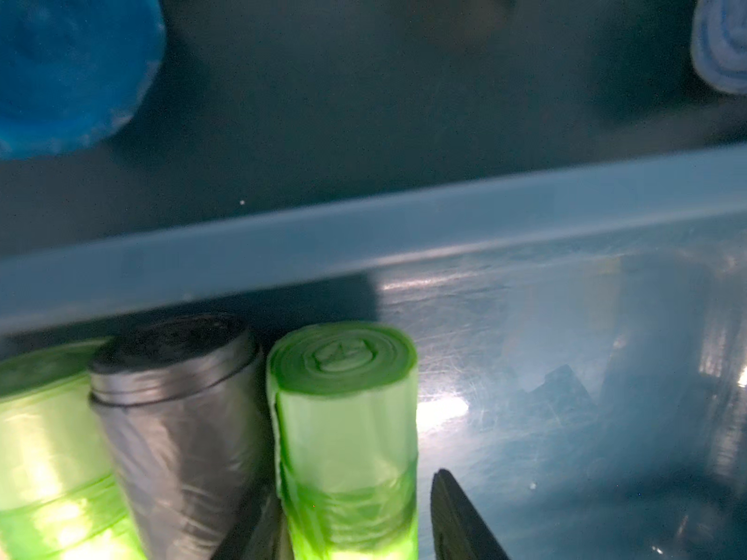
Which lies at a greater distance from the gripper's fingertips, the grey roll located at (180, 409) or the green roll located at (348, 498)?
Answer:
grey roll
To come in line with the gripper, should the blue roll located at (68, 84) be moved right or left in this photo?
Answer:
right
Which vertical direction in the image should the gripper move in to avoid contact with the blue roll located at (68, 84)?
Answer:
down
